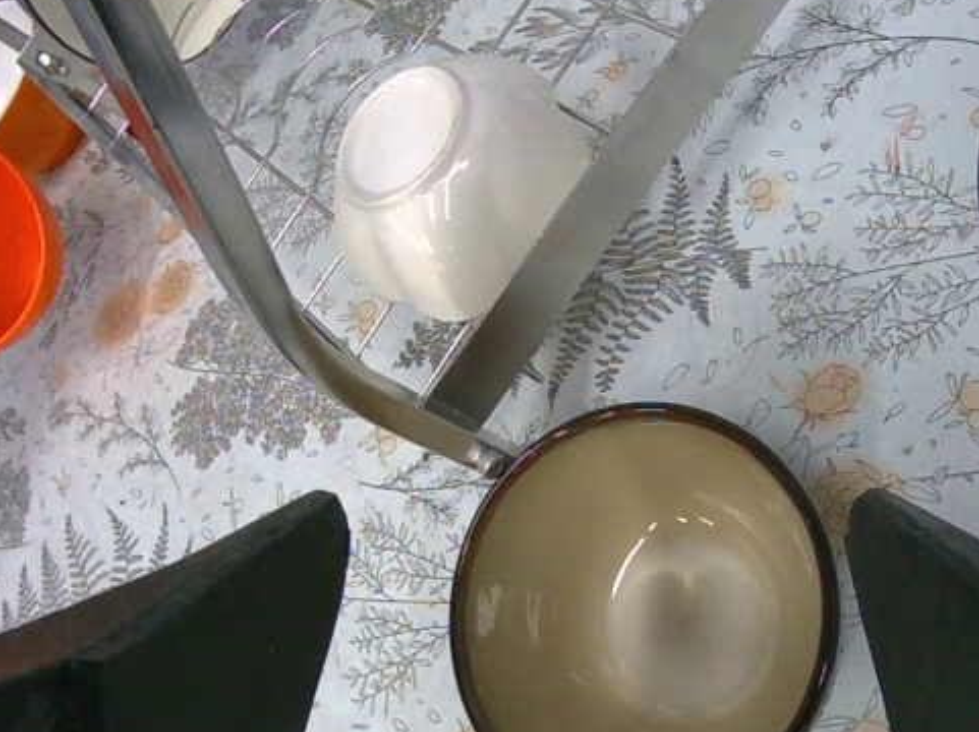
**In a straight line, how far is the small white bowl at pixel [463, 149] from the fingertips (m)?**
0.165 metres

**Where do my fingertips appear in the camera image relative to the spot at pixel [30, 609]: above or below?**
above

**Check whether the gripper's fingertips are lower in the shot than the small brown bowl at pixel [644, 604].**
no

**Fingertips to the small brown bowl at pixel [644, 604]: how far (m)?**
0.145 metres

